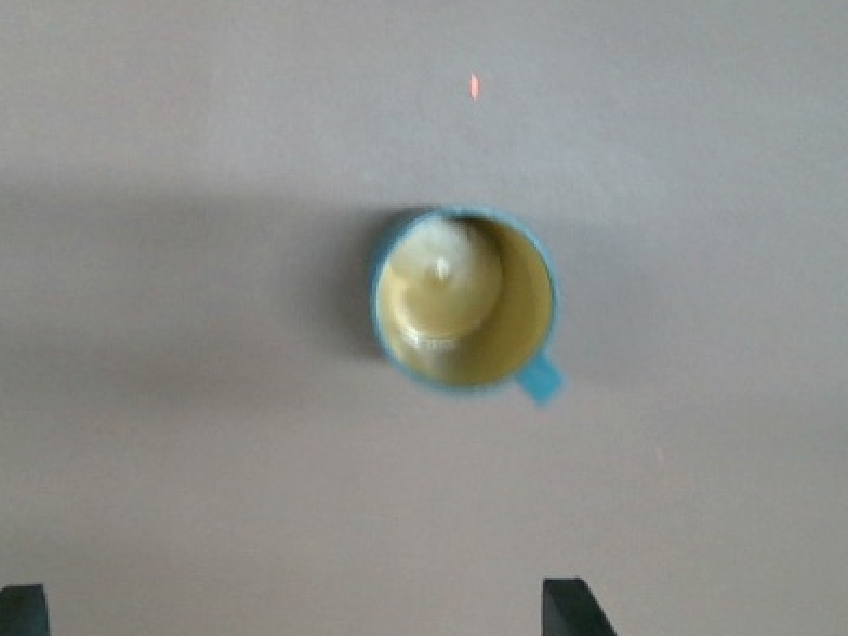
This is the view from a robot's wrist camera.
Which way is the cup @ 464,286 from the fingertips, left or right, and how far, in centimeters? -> Right by 7.3 cm
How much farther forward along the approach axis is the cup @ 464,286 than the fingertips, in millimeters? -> Approx. 287 mm
